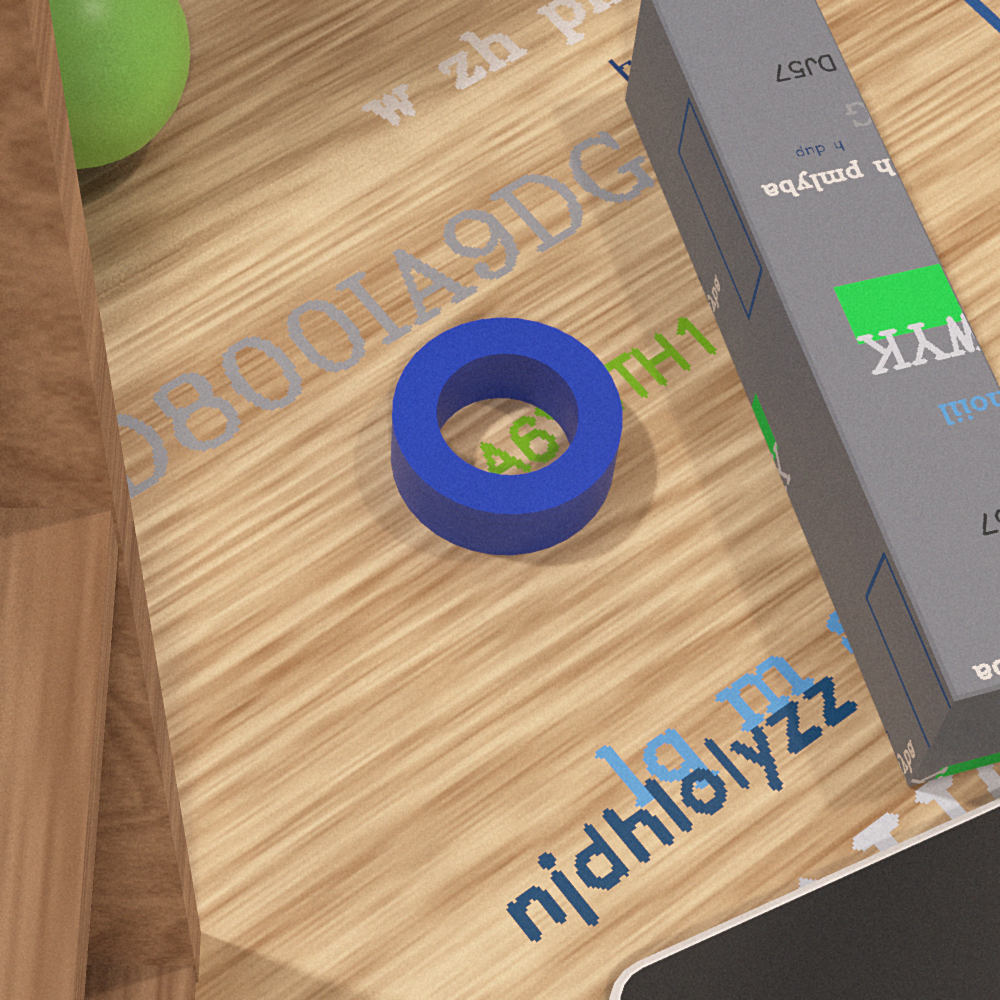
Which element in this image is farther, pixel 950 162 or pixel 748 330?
pixel 950 162

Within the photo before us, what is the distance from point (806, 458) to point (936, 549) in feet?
0.157

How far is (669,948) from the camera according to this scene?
47.4cm

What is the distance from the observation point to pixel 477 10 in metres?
0.604

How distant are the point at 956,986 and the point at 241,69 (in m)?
0.287

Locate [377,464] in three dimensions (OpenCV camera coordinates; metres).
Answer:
(-0.028, -0.008, 0.535)

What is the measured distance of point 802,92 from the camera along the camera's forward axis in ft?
1.765

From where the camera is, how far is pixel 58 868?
27.8cm

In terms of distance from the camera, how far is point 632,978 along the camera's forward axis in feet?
1.538

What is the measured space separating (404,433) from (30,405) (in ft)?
0.785

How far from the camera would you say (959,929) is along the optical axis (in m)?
0.478

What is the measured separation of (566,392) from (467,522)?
40 mm

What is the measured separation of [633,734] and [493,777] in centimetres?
3.2

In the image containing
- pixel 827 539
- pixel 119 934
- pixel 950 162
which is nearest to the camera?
pixel 119 934

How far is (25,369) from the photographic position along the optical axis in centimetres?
27.3

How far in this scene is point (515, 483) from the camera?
1.680 feet

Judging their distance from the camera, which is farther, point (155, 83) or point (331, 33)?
point (331, 33)

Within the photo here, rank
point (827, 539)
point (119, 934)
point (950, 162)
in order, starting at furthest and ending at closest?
point (950, 162) > point (827, 539) > point (119, 934)

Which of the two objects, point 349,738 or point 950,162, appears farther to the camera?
point 950,162

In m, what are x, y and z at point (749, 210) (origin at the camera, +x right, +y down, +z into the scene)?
(0.056, -0.065, 0.520)

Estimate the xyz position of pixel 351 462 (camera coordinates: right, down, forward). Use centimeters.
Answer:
(-3.4, -0.9, 53.4)

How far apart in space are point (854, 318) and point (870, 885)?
0.122 metres

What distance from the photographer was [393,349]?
55.0 cm
